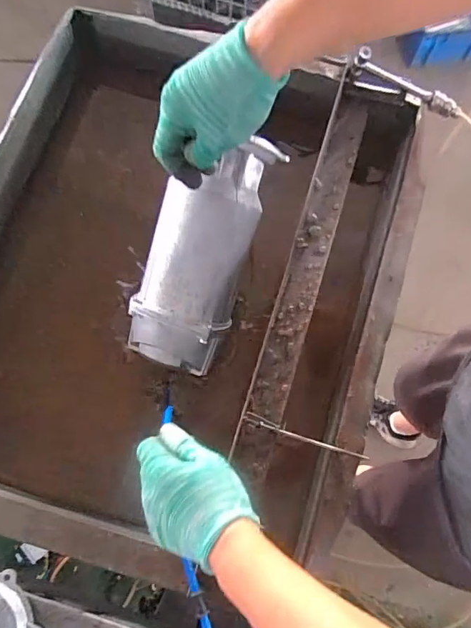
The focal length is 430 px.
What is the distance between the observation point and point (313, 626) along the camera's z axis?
269 mm

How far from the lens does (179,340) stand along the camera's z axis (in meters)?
0.557

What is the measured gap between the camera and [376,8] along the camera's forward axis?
357mm

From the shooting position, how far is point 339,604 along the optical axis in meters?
0.284

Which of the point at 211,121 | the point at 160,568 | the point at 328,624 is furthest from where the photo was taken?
the point at 160,568

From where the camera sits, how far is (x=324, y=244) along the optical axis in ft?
1.986

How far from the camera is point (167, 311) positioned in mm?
547

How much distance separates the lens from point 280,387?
53.1 centimetres

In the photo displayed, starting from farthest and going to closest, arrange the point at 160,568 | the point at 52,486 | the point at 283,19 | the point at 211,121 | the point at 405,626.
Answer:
the point at 405,626, the point at 52,486, the point at 160,568, the point at 211,121, the point at 283,19

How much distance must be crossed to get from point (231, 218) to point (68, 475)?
1.345 feet

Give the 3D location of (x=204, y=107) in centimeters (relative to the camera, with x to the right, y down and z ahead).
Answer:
(-2.5, -16.2, 39.0)

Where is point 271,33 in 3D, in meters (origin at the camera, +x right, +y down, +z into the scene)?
(0.027, -0.201, 0.362)

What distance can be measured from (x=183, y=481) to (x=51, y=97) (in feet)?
2.288

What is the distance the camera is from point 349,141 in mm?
683

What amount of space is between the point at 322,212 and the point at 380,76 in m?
0.214

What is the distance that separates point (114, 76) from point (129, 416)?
57.9cm

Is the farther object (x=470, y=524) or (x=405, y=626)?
(x=405, y=626)

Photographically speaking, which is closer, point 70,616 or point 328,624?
point 328,624

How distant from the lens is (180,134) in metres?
0.418

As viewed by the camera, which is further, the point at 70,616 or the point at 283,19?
the point at 70,616

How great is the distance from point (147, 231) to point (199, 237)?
1.195ft

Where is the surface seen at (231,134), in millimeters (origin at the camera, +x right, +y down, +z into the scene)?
(-4, -149, 409)

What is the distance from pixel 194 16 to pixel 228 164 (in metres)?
1.561
